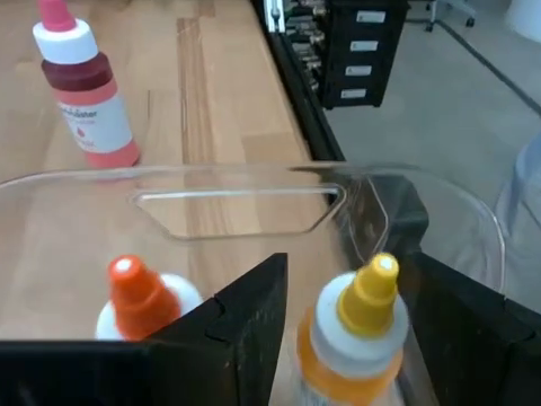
### Does the red bottle at (77, 67) fail to be farther from the camera than the orange bottle at (334, 371)?
[A] no
[B] yes
[A] no

### Exchanging the orange bottle at (334, 371) with the red bottle at (77, 67), does the red bottle at (77, 67) travel toward the image's right or left side?
[A] right
[B] left
[A] right

### Which way, right or left, should the view swing so the shot moves off the red bottle at (77, 67) and onto the orange bottle at (334, 371)?
[A] left
[B] right
[B] right

### With focus locked on the white cap at (69, 46), does the orange bottle at (334, 371) sit in front of the focus or behind the focus?
[A] in front of the focus
[B] behind the focus
[A] in front of the focus

